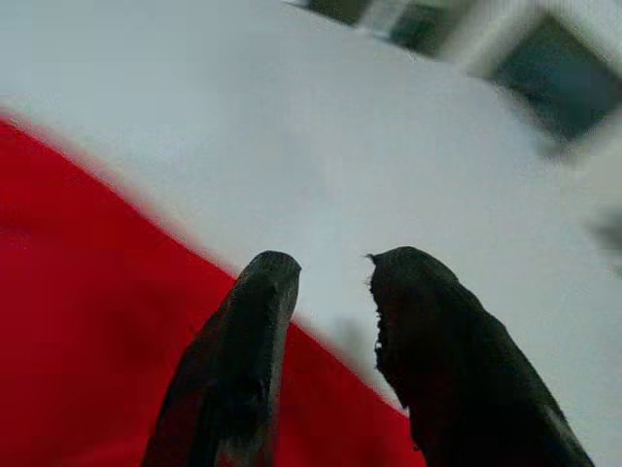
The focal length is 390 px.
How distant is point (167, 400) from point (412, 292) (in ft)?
0.164

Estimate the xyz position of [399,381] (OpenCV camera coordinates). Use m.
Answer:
(0.019, 0.031, 0.080)

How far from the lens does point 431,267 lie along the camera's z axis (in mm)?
83

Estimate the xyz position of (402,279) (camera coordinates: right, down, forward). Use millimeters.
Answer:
(21, 11, 86)

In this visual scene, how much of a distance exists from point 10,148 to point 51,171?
19mm

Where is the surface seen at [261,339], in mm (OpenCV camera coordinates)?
(-8, 18, 63)

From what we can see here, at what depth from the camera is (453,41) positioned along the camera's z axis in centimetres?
82.8

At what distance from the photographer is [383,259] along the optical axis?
0.100m

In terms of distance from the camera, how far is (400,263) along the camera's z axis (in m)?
0.090

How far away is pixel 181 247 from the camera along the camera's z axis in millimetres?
170

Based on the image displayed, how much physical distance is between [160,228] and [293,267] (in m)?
0.095

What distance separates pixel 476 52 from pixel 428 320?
0.909 meters

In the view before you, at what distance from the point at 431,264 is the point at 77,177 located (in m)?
0.151

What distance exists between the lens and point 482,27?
2.617ft

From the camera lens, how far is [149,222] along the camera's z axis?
0.553 feet

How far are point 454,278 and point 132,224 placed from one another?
134mm

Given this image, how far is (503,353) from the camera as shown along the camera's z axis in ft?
0.209

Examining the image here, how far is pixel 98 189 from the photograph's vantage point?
0.165m
